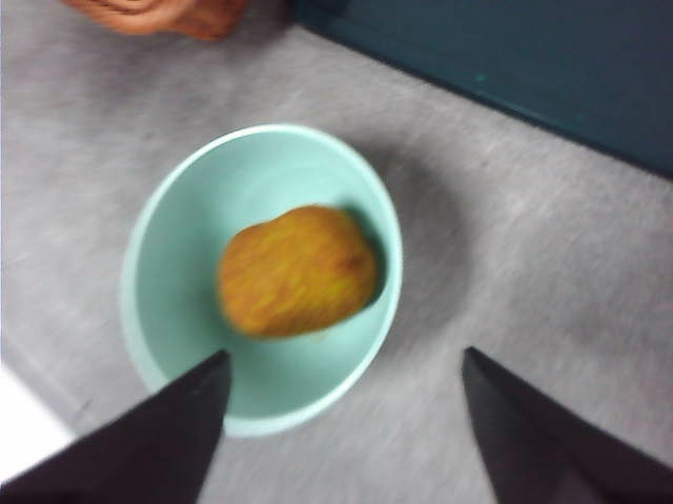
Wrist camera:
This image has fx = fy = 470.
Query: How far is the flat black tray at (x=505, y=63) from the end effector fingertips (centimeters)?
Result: 17.3 centimeters
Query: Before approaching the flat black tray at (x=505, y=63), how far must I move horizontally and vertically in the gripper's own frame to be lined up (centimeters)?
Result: 7.5 centimeters to the right, 7.3 centimeters up
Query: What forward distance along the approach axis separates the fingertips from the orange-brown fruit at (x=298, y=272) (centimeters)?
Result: 7.5 centimeters
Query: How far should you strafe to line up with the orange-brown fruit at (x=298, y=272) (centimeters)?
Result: 2.0 centimeters to the left
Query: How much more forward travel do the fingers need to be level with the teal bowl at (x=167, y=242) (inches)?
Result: 3.9 inches
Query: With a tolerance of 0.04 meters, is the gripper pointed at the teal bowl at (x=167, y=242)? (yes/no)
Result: no
